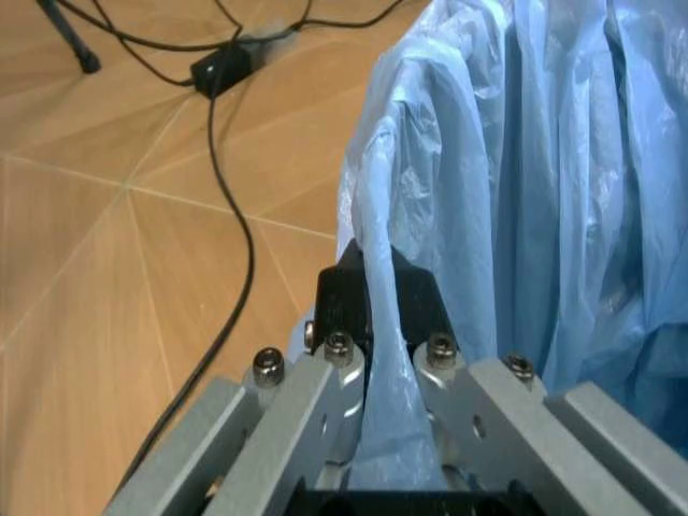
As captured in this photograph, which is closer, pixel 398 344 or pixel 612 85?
pixel 398 344

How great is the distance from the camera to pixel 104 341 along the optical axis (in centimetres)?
35.7

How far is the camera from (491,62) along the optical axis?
0.142 metres

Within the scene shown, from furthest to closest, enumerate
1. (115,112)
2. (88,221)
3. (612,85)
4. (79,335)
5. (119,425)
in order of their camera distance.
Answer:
(115,112) > (88,221) > (79,335) > (119,425) > (612,85)

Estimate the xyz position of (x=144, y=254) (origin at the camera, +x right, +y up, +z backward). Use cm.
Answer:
(-24.2, 0.6, -41.5)

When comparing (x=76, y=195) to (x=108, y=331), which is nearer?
(x=108, y=331)

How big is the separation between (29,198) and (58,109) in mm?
170

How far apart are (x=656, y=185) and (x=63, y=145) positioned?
2.215 feet

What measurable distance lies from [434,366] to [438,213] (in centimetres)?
6.4

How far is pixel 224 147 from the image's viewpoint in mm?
516

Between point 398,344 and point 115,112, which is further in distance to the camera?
point 115,112

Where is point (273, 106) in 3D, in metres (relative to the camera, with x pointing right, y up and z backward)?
(-0.117, 0.190, -0.569)

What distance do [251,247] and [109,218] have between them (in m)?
0.195

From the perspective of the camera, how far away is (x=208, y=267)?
406mm

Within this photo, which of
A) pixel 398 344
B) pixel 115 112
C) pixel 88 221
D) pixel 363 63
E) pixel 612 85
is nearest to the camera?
pixel 398 344

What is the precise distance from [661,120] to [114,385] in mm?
426

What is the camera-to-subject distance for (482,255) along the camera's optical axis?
0.143 m

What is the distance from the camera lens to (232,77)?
59.3cm

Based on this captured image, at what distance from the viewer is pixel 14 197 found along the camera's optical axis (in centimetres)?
46.2

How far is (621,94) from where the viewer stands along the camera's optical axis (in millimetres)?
146

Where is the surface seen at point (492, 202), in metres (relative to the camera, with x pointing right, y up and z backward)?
(0.065, 0.019, -0.151)

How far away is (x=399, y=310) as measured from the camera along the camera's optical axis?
0.101 meters

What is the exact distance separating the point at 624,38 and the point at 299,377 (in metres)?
0.168
